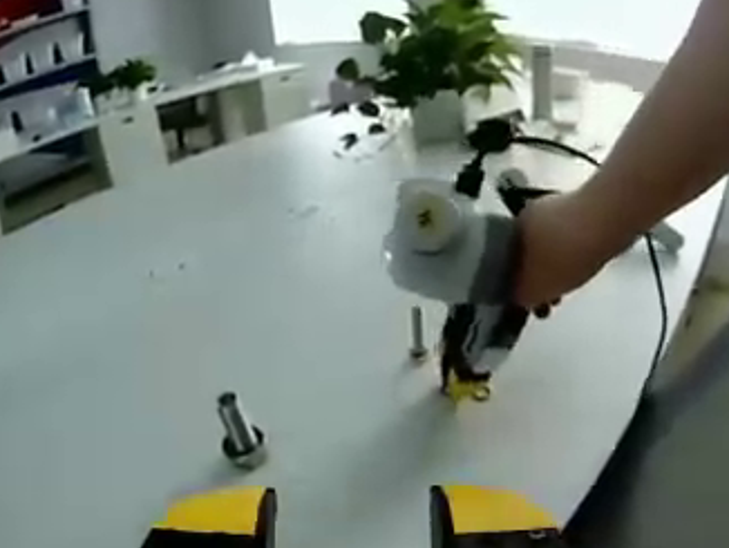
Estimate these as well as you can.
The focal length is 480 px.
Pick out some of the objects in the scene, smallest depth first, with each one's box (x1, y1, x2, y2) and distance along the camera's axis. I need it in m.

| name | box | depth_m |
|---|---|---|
| silver metal bolt | [217, 391, 257, 456] | 0.342 |
| green potted plant | [89, 58, 157, 110] | 3.109 |

